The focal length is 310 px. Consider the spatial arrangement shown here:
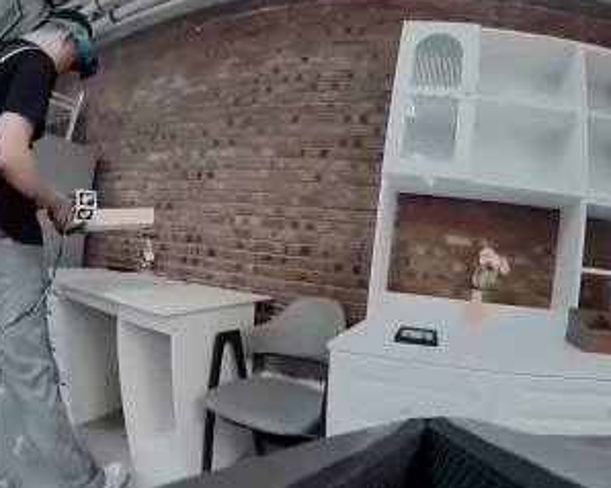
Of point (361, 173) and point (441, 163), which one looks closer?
point (441, 163)

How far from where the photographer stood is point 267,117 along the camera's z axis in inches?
65.39

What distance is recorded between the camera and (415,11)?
1.386m

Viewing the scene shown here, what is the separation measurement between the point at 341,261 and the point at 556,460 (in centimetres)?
137.6

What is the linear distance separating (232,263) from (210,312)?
51.8 centimetres

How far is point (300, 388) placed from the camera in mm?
1156

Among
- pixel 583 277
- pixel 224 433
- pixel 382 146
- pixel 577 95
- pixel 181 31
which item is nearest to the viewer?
pixel 577 95

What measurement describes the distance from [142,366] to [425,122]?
137.0 cm

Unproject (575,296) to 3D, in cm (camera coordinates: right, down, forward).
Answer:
(85.6, 16.5, 73.7)

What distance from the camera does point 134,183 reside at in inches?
81.26

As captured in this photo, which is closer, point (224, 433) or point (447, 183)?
point (447, 183)

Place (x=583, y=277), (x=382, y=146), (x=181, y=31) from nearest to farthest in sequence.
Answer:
(x=583, y=277), (x=382, y=146), (x=181, y=31)

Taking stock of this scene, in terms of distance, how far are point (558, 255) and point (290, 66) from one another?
5.371 feet

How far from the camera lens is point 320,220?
1482 mm

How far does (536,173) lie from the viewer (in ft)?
3.263

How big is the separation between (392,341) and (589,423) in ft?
1.750

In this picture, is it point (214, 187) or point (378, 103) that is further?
point (214, 187)

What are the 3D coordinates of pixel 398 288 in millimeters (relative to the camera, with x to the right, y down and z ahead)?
(396, 192, 1294)

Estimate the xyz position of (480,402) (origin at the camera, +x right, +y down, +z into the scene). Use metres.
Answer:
(0.366, 0.358, 0.553)

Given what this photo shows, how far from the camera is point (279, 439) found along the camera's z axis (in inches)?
55.91

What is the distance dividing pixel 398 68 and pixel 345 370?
104.8 cm

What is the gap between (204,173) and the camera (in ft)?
5.921

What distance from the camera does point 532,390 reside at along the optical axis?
505mm
